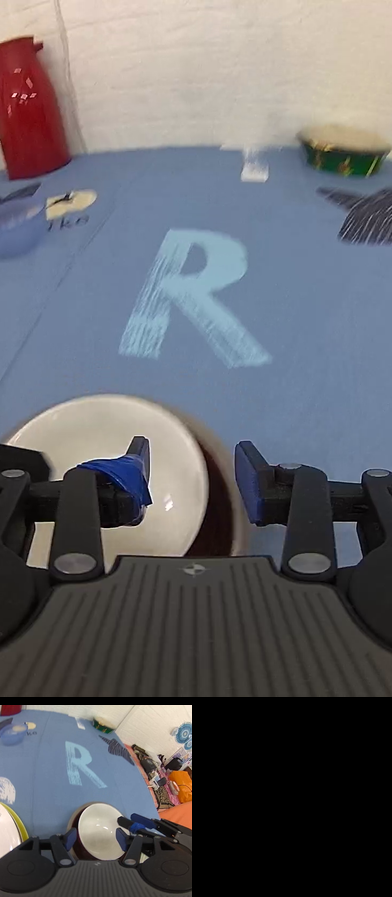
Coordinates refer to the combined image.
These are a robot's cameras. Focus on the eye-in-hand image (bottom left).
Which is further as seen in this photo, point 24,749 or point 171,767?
point 171,767

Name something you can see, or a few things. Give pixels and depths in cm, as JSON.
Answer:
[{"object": "dark-lined larger bowl", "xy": [75, 823], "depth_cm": 18.2}]

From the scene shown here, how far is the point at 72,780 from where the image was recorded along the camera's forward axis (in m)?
0.283

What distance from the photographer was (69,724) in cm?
44.7

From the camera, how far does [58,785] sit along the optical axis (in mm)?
255

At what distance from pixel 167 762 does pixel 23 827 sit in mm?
1531

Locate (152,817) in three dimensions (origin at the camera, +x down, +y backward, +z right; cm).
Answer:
(6.1, -37.4, 21.2)

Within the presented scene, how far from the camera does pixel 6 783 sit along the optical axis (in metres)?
0.189

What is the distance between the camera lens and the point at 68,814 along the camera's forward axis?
23.2cm

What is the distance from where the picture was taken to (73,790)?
0.269 m

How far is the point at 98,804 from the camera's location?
0.691ft

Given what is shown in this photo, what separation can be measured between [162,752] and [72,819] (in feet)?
4.128

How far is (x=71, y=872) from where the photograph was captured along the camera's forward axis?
0.049m

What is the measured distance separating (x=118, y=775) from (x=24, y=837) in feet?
1.159

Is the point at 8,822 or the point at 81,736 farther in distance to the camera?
the point at 81,736

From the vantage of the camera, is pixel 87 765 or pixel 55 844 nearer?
pixel 55 844

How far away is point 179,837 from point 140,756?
2.836 ft

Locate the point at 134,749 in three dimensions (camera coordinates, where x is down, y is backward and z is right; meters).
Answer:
(-0.454, -0.862, 0.335)
